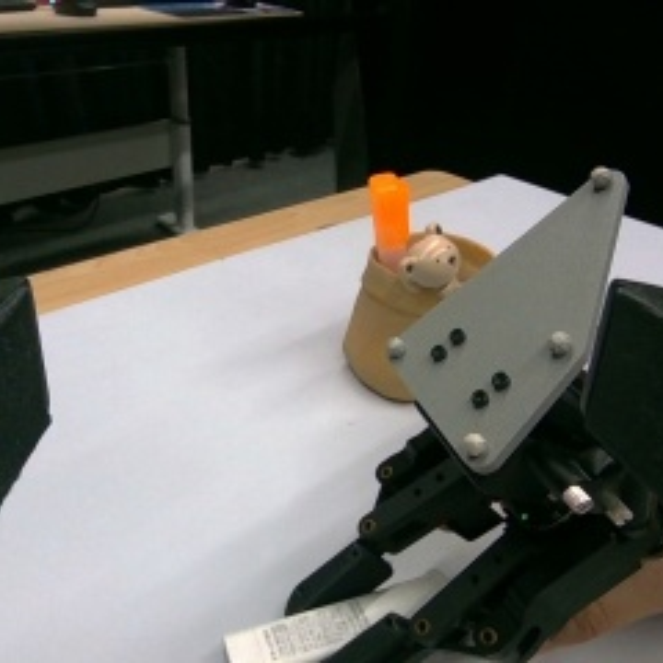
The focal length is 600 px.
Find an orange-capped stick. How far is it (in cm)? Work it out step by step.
Location: (385, 186)
Endpoints: (389, 172), (389, 266)
Size in the image = 266 - 172 = 94 px
True size ≈ 5.0 cm
Depth = focal length · true size / size in the image = 600 · 5.0 / 94 = 31.9 cm
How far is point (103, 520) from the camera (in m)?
0.281
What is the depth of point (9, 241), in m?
2.003
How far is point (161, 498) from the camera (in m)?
0.294
